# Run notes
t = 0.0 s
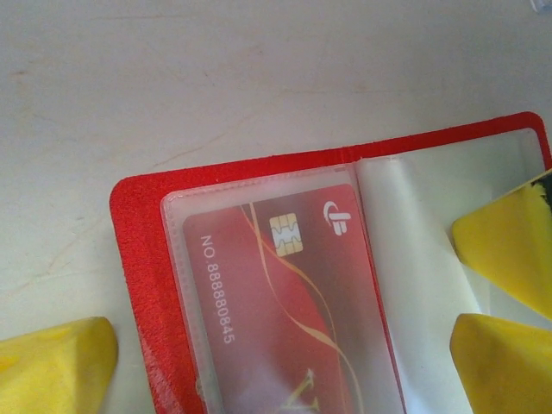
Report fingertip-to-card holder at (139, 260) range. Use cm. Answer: 4.3
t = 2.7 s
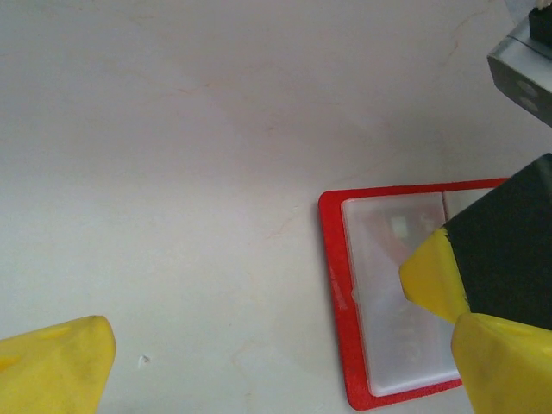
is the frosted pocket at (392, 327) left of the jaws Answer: No.
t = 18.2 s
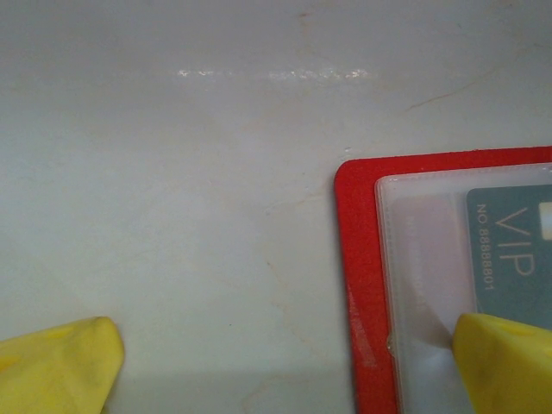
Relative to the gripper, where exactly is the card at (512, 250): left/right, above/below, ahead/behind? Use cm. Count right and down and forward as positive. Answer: [+7.0, -1.6, +1.8]
